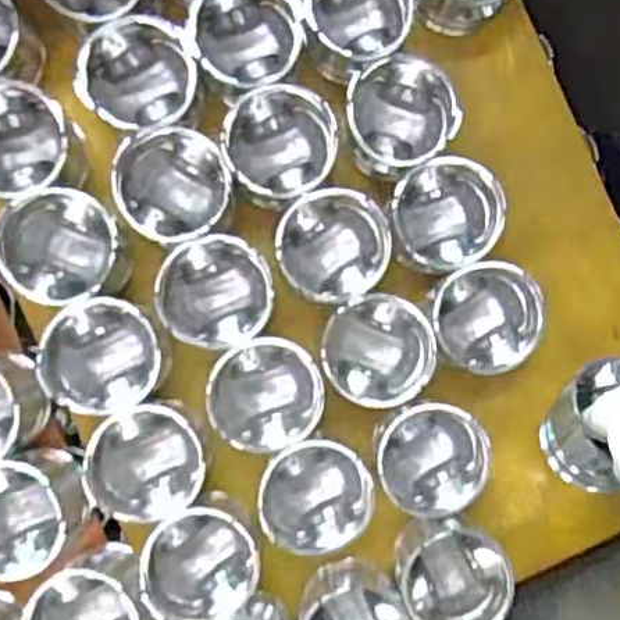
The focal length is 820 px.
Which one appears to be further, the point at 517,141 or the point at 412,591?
the point at 517,141

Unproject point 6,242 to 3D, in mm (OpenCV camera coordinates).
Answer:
(-235, -53, 657)

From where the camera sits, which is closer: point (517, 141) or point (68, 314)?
point (68, 314)

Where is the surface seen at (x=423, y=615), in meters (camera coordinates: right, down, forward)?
(0.092, 0.247, 0.658)

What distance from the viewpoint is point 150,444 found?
2.331ft

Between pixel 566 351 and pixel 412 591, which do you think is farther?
pixel 566 351

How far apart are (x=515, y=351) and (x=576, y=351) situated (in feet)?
0.349

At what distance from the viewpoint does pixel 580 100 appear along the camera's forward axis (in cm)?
75.4

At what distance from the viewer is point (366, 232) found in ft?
2.322

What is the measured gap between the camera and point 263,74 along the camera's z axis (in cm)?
67.4

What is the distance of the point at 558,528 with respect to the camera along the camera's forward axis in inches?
28.83

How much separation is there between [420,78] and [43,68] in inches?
12.88

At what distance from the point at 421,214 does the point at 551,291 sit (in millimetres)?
145

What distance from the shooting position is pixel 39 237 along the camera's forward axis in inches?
27.56

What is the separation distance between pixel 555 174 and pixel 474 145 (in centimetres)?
7.9

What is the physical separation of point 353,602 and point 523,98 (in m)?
0.476

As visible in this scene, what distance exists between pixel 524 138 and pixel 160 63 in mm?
330

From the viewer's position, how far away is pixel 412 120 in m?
0.724

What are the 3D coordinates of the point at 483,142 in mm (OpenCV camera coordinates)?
(161, -156, 751)

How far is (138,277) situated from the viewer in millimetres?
723

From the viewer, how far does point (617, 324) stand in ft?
2.423
